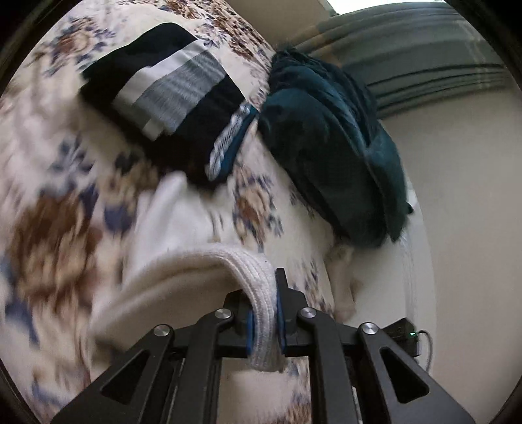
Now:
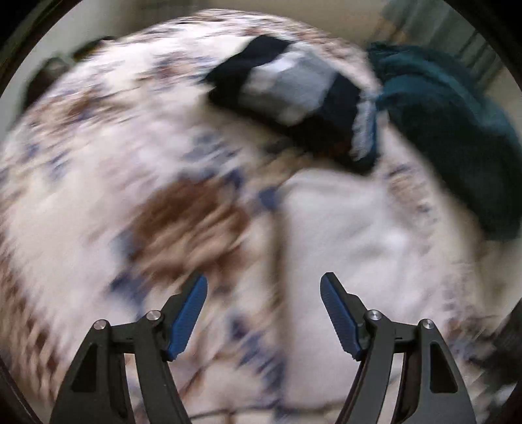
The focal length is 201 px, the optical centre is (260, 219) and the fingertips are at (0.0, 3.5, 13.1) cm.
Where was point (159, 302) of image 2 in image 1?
[41, 324]
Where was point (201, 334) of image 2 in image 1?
[78, 348]
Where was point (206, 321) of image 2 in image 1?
[77, 338]
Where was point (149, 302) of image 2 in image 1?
[35, 325]
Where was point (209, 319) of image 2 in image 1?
[78, 335]
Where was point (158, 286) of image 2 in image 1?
[35, 309]
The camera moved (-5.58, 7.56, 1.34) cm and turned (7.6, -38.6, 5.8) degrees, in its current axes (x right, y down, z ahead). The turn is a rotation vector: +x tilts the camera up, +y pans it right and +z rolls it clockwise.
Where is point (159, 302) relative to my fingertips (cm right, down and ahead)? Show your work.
Same point in image 1: (41, 324)
Lens distortion: too large to triangulate
Estimated depth ≈ 18.8 cm
Right of the camera ≈ -11.2 cm
Down from the camera ≈ 9.2 cm
Offset = (right, down, depth) - fingertips = (-11.2, 9.2, 18.8) - (0.0, 3.5, 13.1) = (-11.2, 5.7, 5.7) cm
Between the fingers? no
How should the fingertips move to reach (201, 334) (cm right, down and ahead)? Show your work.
Same point in image 1: (78, 348)
Lens distortion: too large to triangulate
Estimated depth ≈ 18.9 cm
Right of the camera ≈ -6.5 cm
Down from the camera ≈ 12.7 cm
Offset = (right, down, depth) - fingertips = (-6.5, 12.7, 18.9) - (0.0, 3.5, 13.1) = (-6.5, 9.2, 5.8) cm
Between the fingers? no
